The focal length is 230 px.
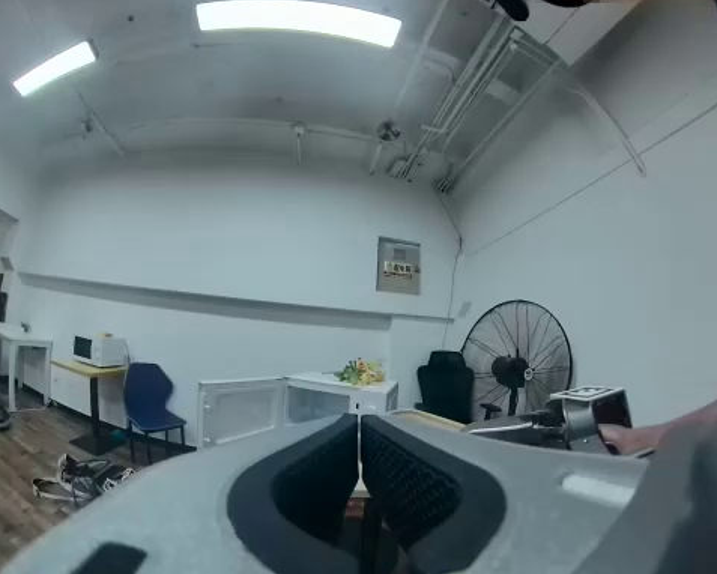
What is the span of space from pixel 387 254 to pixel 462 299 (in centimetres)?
89.3

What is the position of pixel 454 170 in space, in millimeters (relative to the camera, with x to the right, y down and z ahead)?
(1053, -1300, 2283)

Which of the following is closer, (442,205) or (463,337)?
(463,337)

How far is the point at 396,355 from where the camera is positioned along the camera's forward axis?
2056 mm

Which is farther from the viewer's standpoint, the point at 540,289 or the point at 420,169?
the point at 420,169

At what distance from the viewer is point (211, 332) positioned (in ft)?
5.80

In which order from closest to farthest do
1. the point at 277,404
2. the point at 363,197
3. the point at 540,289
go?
1. the point at 277,404
2. the point at 540,289
3. the point at 363,197

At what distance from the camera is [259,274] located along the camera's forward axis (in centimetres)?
188.3

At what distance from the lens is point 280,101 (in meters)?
1.69

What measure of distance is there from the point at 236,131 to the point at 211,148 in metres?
0.40

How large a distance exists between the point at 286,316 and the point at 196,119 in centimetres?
215.0

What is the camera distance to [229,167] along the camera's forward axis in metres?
2.05

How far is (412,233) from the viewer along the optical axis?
7.631ft

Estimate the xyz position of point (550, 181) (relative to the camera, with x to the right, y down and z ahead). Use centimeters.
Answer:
(142.0, -81.8, 132.8)

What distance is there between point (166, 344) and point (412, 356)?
230.0cm

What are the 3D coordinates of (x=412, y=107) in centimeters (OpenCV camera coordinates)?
(48.2, -162.6, 175.2)

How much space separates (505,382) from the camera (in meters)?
1.09

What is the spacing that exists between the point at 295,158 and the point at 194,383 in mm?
2430

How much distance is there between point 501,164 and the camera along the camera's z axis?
182.1 centimetres

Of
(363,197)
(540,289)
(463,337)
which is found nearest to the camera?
(540,289)

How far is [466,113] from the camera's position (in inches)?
65.28

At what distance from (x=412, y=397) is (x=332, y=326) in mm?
1016

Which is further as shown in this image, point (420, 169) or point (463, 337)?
point (420, 169)
